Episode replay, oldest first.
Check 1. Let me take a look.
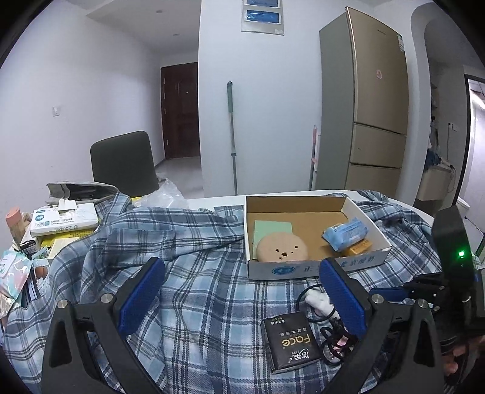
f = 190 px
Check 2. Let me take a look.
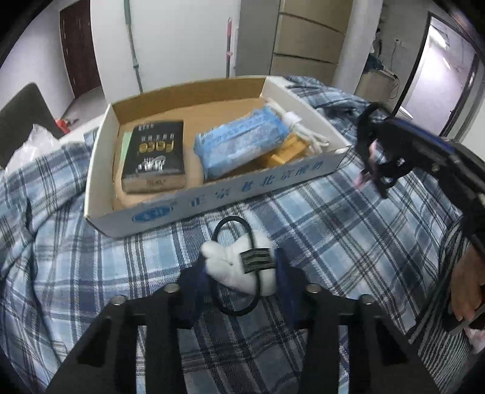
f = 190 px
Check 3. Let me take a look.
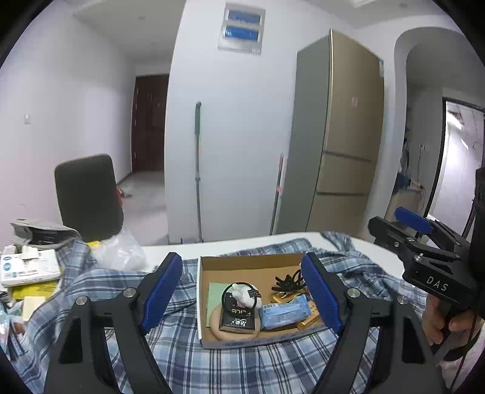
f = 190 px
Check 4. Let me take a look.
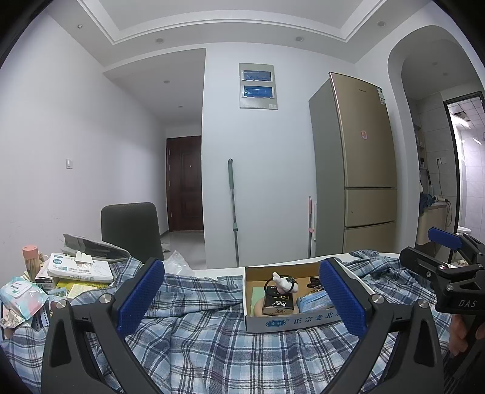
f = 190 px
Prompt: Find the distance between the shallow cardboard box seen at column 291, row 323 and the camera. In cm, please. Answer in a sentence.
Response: The shallow cardboard box seen at column 291, row 323 sits about 24cm away.

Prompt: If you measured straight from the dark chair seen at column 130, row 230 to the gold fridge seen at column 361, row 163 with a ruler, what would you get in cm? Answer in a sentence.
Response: They're about 145cm apart.

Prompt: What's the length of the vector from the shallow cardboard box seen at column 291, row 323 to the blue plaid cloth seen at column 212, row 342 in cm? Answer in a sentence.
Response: They're about 12cm apart.

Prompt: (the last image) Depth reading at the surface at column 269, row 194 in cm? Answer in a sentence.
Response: I'd estimate 148cm.

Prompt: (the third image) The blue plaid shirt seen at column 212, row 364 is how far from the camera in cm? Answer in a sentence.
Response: It's 19cm away.

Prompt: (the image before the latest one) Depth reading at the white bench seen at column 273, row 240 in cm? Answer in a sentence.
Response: It's about 53cm away.

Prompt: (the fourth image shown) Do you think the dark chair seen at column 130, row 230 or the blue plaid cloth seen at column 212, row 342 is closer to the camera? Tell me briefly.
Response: Closer: the blue plaid cloth

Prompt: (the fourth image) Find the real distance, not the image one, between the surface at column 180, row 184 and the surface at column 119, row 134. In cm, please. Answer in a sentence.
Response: I'd say 209cm.

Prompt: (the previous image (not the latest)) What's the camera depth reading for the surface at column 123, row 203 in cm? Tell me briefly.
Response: 226cm, roughly.

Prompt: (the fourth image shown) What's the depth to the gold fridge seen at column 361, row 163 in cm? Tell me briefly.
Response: Maybe 101cm.

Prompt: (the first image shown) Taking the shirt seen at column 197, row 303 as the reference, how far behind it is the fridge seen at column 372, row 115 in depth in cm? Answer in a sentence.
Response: It's 62cm deeper.

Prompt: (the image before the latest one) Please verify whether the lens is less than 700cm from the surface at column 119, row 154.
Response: Yes

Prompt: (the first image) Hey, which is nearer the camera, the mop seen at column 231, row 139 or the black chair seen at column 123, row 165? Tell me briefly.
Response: Closer: the black chair

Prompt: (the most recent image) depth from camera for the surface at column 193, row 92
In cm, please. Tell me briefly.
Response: Roughly 240cm.

